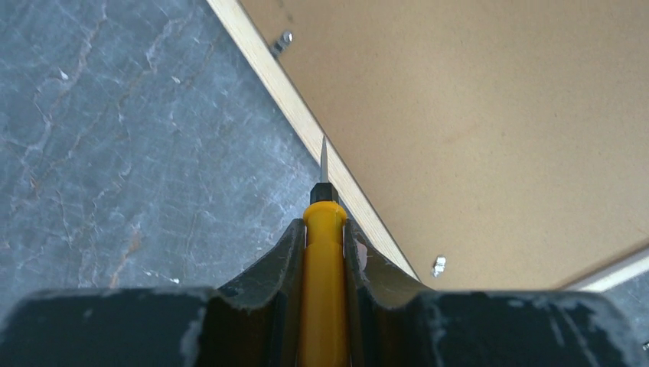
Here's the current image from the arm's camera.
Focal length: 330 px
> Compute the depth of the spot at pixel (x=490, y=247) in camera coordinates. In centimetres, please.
Roughly 29.4 cm.
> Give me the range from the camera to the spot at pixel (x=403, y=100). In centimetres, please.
Looks like 24.3 cm.
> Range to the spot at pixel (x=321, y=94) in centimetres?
About 23.9 cm from the camera.
